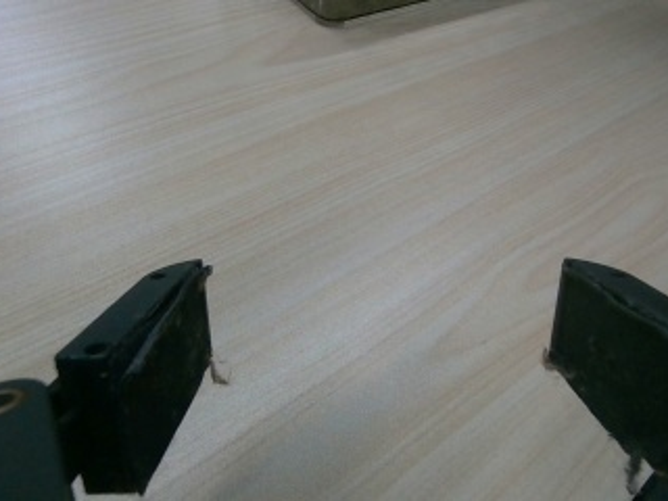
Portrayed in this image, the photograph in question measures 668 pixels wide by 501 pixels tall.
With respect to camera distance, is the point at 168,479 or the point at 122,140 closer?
the point at 168,479

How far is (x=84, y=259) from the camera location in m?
0.162

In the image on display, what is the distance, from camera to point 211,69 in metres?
0.238

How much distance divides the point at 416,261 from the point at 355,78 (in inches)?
4.84

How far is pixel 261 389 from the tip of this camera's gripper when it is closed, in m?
0.057

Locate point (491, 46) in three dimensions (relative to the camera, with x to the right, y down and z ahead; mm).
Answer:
(102, -131, 288)

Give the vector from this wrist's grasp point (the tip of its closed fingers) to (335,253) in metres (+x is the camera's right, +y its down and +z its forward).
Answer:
(-0.012, -0.006, 0.062)

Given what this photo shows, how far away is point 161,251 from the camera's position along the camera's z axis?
0.168 m

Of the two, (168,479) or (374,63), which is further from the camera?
(374,63)

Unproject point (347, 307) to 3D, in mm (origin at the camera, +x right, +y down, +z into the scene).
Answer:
(5, 20, 162)

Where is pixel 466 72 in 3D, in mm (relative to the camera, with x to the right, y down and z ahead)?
(79, -106, 266)

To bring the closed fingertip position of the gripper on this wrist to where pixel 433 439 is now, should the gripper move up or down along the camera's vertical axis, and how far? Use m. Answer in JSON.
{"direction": "down", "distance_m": 0.050}

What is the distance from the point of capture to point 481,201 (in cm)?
20.2

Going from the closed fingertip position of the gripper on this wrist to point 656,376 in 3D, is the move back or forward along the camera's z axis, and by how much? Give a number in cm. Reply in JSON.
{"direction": "back", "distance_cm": 4.5}

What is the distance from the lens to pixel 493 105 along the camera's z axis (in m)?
0.248

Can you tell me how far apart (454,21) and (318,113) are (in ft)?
0.473

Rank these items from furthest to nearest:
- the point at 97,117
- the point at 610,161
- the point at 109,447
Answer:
the point at 610,161, the point at 97,117, the point at 109,447

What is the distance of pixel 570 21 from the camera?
0.325 m

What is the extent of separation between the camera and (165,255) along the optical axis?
0.547 feet

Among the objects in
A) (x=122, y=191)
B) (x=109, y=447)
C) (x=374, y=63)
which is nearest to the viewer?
(x=109, y=447)

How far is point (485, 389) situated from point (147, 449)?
0.112m

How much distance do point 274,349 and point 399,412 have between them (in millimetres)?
45

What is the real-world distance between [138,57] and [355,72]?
0.376ft

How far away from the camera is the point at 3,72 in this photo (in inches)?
8.60

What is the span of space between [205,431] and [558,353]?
98mm

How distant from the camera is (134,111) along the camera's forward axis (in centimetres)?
21.2

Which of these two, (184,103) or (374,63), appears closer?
(184,103)
